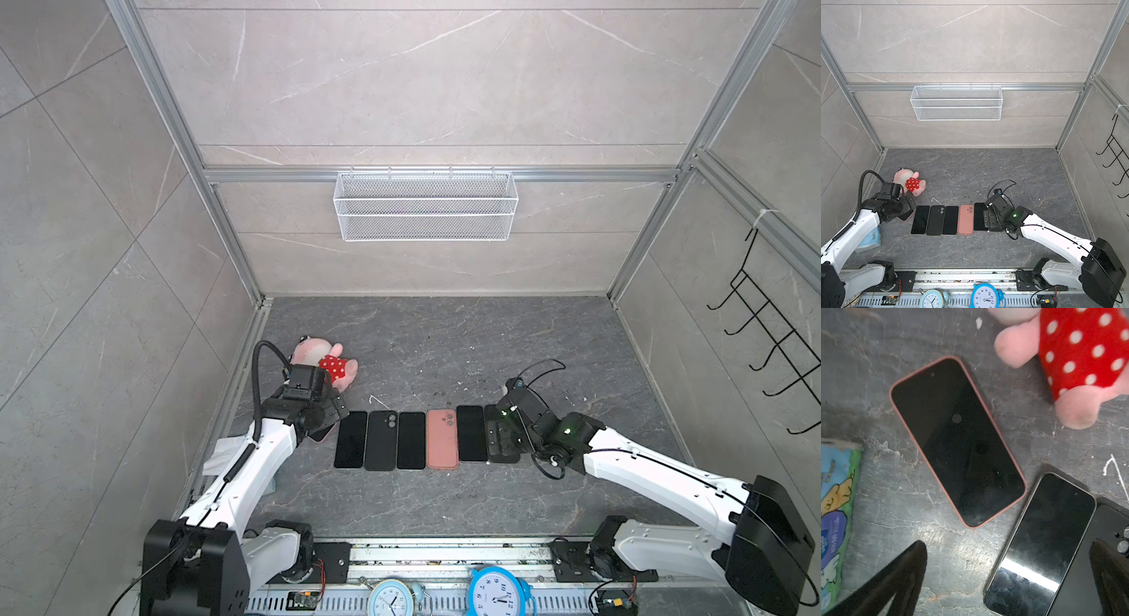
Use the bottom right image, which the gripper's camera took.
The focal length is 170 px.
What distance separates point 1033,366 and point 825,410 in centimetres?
20.4

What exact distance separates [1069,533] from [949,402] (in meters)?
0.180

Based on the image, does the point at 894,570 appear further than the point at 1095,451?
No

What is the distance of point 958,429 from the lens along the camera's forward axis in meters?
0.176

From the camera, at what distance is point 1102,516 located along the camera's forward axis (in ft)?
0.566

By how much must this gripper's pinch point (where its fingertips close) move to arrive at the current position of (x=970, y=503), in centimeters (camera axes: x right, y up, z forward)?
(-2.2, 0.9, 8.1)

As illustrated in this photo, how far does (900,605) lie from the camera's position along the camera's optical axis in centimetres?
8.9

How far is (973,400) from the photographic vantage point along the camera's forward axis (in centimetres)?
17.4

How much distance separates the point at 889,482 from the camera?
0.189m

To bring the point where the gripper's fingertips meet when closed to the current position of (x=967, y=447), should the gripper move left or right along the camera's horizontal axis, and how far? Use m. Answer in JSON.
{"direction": "left", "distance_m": 0.025}

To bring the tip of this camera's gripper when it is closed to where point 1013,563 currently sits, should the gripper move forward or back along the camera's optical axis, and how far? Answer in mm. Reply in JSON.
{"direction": "forward", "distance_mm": 88}

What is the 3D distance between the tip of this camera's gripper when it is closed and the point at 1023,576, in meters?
0.116

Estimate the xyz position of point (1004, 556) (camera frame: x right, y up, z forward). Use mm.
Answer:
(32, -92, 181)

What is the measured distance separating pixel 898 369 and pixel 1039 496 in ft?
0.608

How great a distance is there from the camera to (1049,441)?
7.04 inches

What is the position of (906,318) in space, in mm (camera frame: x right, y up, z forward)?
(-65, 132, 181)

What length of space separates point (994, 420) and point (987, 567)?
14.7cm

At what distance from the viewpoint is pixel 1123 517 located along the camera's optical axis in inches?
6.82

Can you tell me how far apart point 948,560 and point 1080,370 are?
0.679ft

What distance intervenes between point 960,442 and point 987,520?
3.04 inches

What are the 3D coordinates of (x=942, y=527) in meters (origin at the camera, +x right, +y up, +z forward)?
(-0.030, -0.062, 0.189)

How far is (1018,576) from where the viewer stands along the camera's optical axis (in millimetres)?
183

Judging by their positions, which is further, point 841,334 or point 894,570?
point 841,334

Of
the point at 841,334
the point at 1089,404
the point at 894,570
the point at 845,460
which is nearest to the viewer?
the point at 894,570

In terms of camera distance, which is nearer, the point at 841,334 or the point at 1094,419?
the point at 1094,419

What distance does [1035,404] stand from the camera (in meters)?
0.178

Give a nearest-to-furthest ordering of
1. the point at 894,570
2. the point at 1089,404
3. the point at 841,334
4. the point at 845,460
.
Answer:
the point at 894,570, the point at 1089,404, the point at 845,460, the point at 841,334
